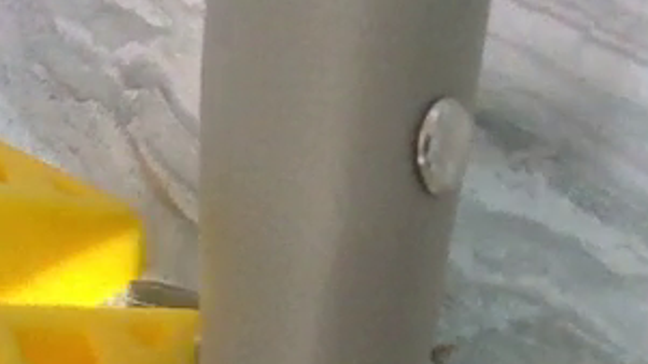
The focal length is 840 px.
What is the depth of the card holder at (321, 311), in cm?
6.5
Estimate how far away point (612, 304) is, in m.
0.106
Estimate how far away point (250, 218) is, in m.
0.062
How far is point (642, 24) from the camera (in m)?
0.104
